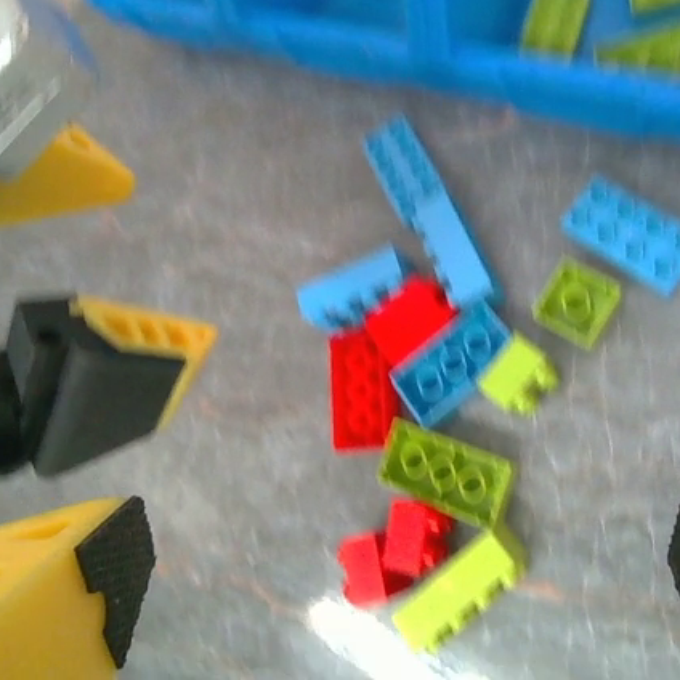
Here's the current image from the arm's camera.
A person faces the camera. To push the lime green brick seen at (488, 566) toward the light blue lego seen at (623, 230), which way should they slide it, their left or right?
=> left
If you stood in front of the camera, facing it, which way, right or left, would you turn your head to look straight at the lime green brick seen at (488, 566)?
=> left
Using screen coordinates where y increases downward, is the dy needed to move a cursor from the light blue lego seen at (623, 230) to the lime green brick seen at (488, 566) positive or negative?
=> positive
